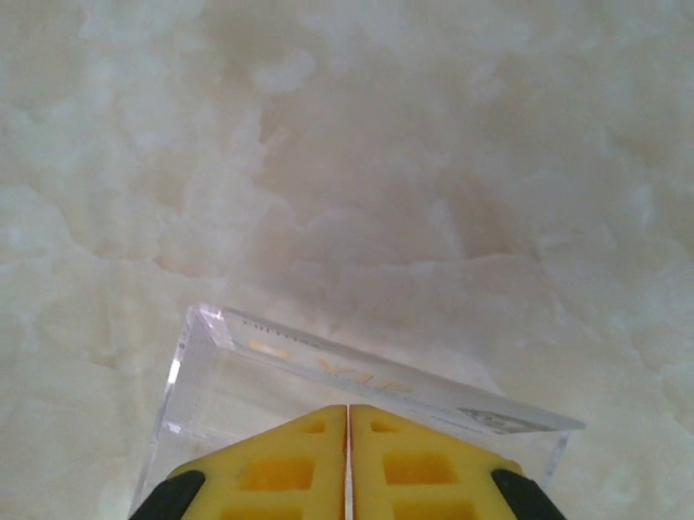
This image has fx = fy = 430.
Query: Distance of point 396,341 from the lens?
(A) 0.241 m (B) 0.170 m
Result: B
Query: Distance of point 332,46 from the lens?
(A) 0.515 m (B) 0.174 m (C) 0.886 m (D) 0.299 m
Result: B
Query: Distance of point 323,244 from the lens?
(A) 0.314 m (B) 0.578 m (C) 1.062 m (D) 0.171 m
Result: D
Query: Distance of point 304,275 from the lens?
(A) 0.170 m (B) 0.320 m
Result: A
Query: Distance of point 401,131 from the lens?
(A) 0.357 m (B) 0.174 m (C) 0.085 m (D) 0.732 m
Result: B
